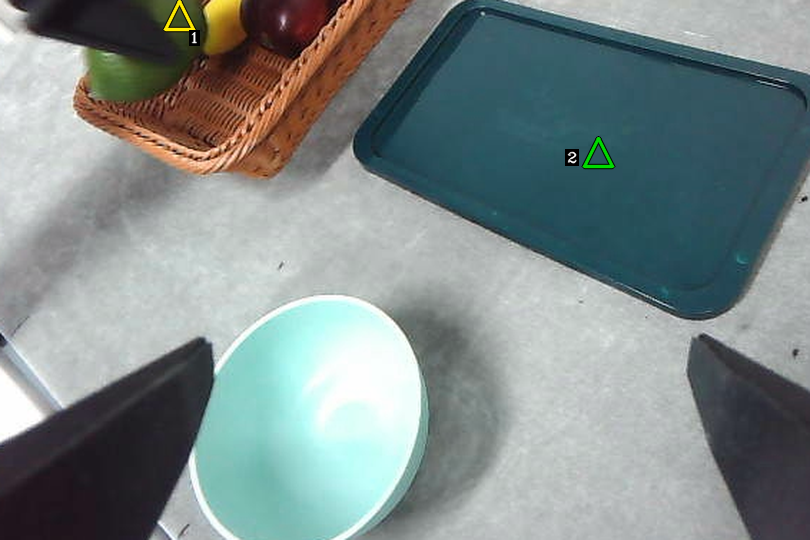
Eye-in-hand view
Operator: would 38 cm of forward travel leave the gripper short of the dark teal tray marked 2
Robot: Nope.
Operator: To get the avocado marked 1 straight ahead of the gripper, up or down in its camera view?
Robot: Up, in its own frame.
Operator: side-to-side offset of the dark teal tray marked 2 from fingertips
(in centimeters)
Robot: About 8.9 cm to the right.
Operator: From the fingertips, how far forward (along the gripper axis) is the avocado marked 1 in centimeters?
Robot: Looks like 34.1 cm.
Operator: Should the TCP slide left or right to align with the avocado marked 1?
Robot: Left.
